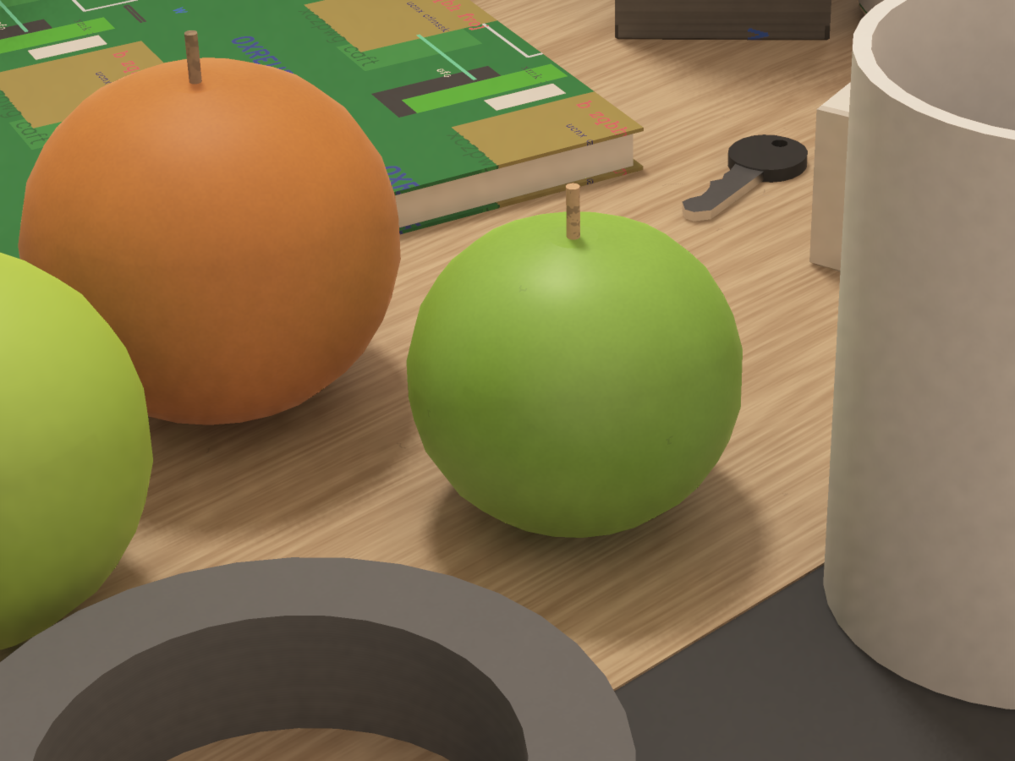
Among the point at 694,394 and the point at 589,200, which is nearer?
the point at 694,394

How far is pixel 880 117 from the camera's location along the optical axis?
379 mm

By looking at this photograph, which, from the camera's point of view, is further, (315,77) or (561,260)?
(315,77)

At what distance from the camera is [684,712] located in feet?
1.36

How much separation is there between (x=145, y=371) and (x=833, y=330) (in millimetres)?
151

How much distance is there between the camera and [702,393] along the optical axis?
1.421 feet

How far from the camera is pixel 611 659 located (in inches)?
16.85

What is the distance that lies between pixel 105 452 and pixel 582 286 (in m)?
0.09

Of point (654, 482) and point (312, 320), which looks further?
point (312, 320)

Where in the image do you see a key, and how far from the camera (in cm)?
(748, 172), 58.1 cm

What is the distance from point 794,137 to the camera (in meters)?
0.60

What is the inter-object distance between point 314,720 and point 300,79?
0.455 ft

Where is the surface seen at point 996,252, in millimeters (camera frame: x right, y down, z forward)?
(75, -20, 371)

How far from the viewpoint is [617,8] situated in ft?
2.14

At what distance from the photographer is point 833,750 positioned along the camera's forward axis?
406 millimetres

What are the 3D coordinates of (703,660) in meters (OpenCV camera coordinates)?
(0.034, 0.049, 0.428)

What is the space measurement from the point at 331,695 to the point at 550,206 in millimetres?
195

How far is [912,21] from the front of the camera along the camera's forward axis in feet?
1.34
